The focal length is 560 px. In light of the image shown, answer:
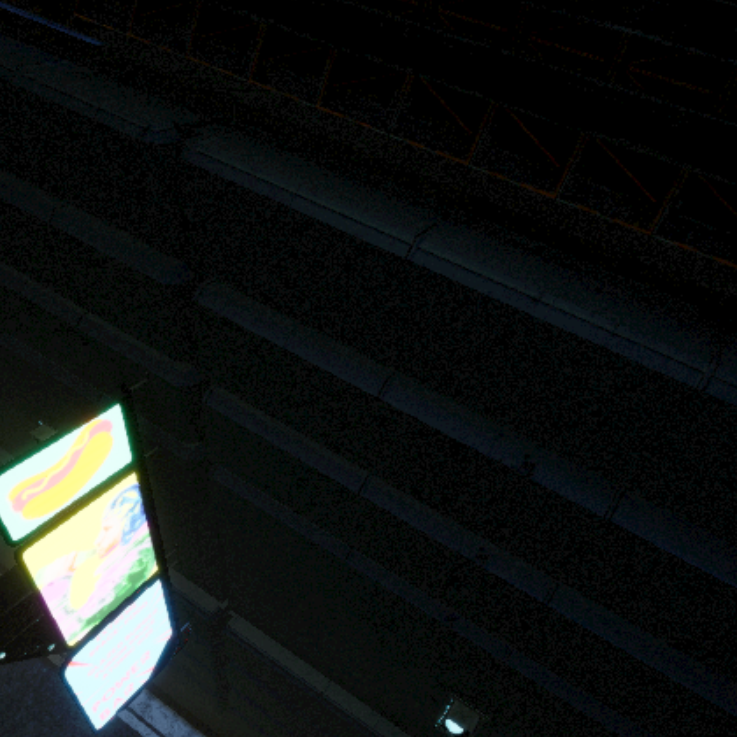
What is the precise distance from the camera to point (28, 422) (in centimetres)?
759

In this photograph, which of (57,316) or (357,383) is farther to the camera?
(57,316)

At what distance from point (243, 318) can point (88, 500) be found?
2381mm

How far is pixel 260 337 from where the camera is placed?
386 centimetres

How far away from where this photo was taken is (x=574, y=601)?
3.51m

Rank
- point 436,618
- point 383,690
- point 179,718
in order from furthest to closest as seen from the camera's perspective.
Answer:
point 179,718, point 383,690, point 436,618

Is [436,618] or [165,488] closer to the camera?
[436,618]

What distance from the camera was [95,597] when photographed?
18.1 ft

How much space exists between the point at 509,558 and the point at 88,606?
4.32 m

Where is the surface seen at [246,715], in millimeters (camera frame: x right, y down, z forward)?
(-1973, 5605, 8514)

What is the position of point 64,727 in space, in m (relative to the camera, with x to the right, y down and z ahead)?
(-6.21, 7.33, 10.86)

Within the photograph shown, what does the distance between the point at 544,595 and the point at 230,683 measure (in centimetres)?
648

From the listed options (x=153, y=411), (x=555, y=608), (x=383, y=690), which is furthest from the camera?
(x=383, y=690)

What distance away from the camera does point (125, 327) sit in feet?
15.5

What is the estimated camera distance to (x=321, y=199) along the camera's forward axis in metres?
3.17

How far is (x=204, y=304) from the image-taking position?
13.2 feet

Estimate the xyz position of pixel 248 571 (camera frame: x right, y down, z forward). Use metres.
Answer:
(-1.38, 2.35, 6.29)

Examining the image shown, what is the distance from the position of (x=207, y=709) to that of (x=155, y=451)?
7867 mm

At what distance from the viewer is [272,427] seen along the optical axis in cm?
442

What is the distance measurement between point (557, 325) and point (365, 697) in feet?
18.4

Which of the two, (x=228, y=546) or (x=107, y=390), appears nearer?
(x=107, y=390)

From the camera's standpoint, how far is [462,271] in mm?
2848

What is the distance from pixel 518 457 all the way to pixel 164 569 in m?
4.91
